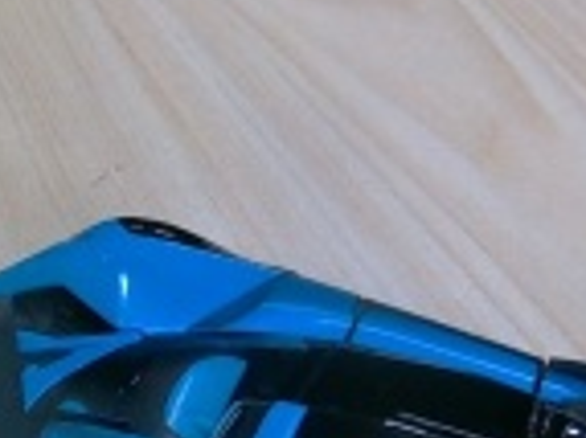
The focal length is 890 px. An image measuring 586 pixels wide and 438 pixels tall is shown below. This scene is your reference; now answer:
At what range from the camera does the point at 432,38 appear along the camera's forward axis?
19.9cm

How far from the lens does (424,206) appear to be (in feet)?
0.536

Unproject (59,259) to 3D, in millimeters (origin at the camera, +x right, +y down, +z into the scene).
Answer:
(-33, 6, 125)

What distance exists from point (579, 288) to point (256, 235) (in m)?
0.057

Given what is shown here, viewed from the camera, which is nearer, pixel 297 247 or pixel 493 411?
pixel 493 411

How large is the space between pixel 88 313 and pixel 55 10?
113 mm

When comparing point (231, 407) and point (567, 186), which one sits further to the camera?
point (567, 186)

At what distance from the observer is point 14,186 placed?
17.0 centimetres

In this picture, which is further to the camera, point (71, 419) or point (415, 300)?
point (415, 300)

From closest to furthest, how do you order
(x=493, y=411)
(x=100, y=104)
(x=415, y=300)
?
(x=493, y=411)
(x=415, y=300)
(x=100, y=104)

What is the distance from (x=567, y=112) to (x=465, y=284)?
0.052 m

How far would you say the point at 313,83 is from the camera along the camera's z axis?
19.0cm

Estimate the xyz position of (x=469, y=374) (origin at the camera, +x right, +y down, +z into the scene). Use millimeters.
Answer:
(21, 18, 102)

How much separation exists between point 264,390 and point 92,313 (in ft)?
0.100

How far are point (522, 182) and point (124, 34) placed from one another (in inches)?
3.72

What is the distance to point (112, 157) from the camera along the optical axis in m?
0.175

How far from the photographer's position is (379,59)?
0.640ft

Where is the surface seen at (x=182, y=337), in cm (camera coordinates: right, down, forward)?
(-1.4, 1.5, 11.5)

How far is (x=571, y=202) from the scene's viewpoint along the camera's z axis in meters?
0.164

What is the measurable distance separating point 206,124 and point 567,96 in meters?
0.074

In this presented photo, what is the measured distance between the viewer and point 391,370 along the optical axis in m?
0.102

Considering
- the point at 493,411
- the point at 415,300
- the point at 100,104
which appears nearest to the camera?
the point at 493,411

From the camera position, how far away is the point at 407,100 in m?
0.185
